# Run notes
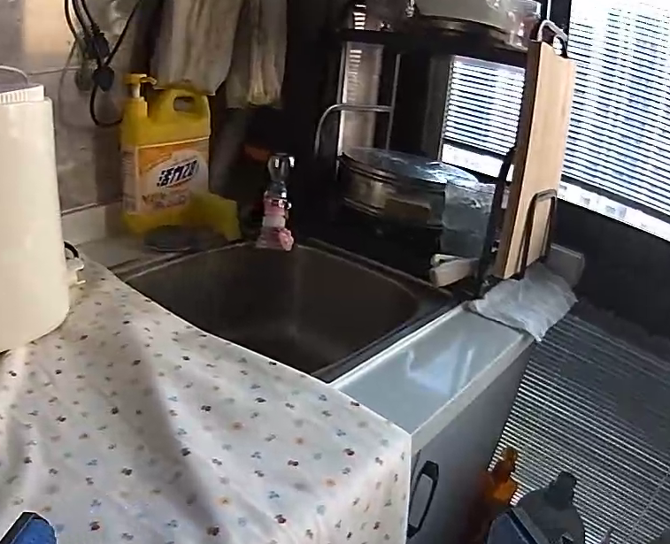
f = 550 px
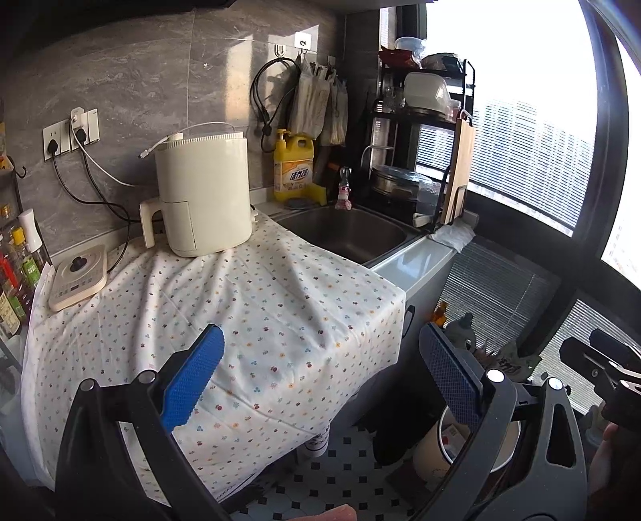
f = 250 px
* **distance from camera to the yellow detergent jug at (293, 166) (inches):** 30.0
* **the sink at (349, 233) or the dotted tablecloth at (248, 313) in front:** dotted tablecloth
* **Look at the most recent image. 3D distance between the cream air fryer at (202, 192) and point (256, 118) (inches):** 15.5
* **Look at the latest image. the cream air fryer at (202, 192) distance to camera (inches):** 17.0
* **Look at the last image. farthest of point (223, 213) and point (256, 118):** point (256, 118)
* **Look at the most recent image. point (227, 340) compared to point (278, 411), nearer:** point (278, 411)
